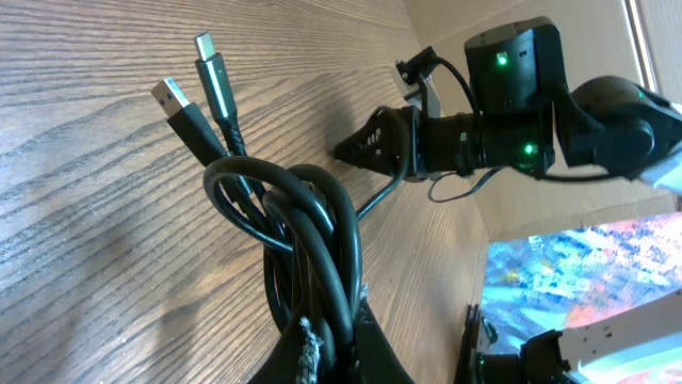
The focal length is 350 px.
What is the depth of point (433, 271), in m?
0.568
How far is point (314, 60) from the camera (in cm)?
42.2
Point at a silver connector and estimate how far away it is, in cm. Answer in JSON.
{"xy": [172, 95], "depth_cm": 11.8}
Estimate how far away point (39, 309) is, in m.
0.152
